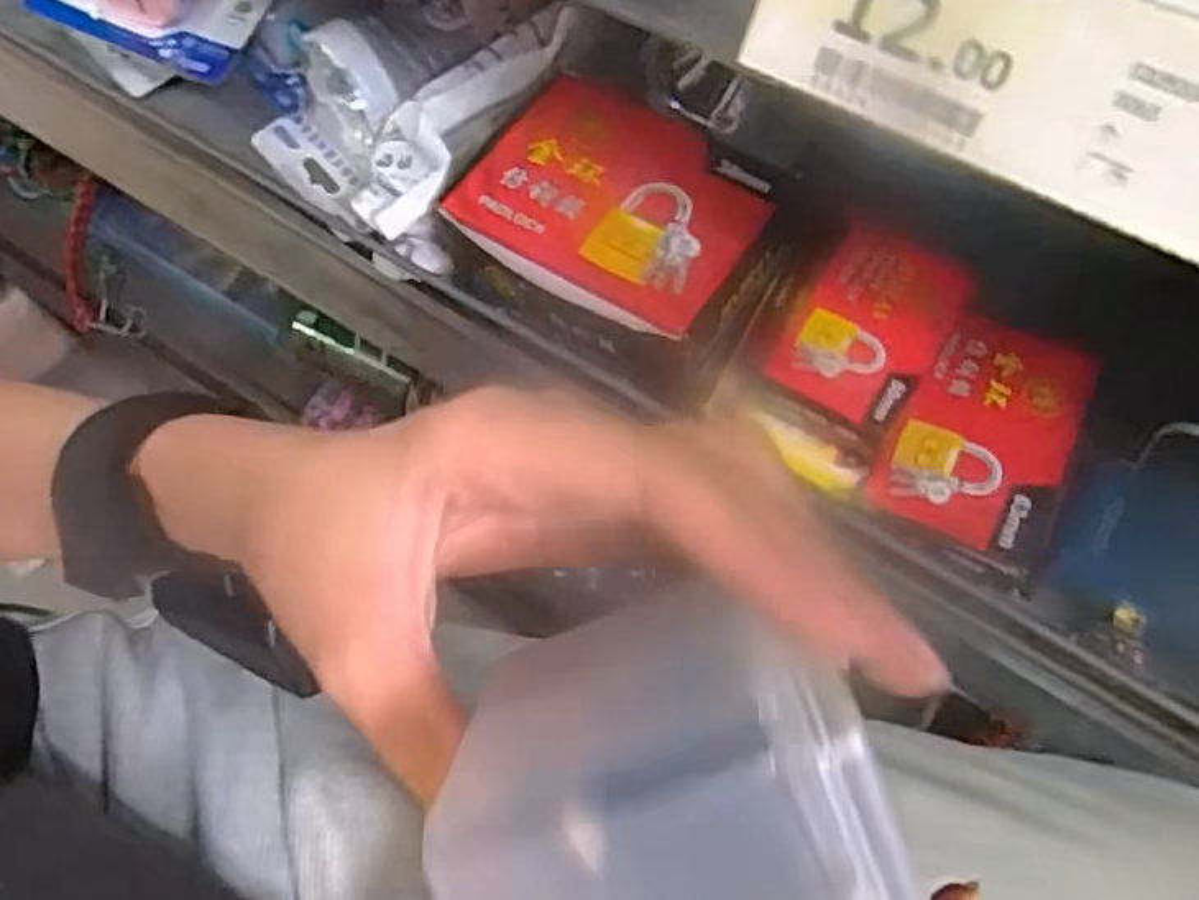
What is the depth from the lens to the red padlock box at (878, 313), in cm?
35.4
